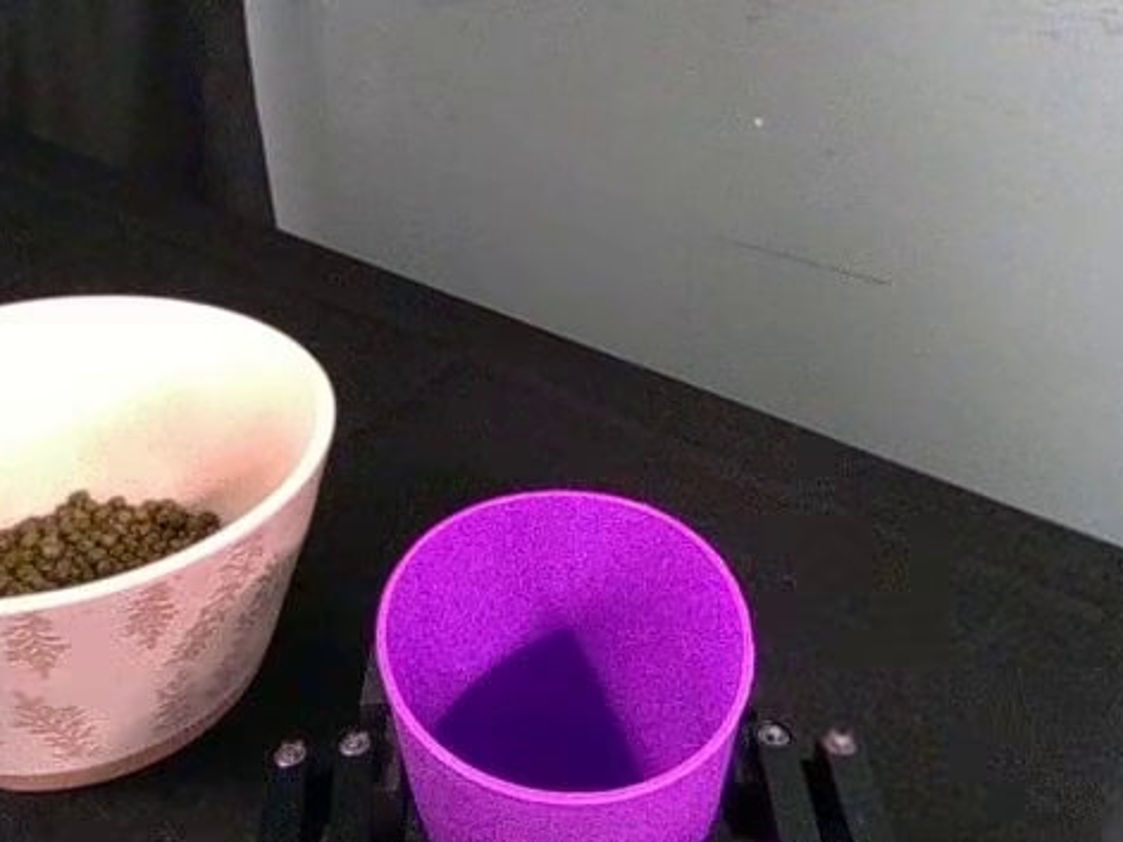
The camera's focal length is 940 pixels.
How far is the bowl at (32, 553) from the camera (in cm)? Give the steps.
Physical span ≈ 13.1 cm
Opposite edges: (32, 301), (32, 788)
Span in the image = 788 - 301 = 487 px
Distance = focal length * physical span / span in the image = 940 * 13.1 / 487 = 25.3 cm
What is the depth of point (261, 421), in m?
0.271
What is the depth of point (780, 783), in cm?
12.9
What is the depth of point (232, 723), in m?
0.246
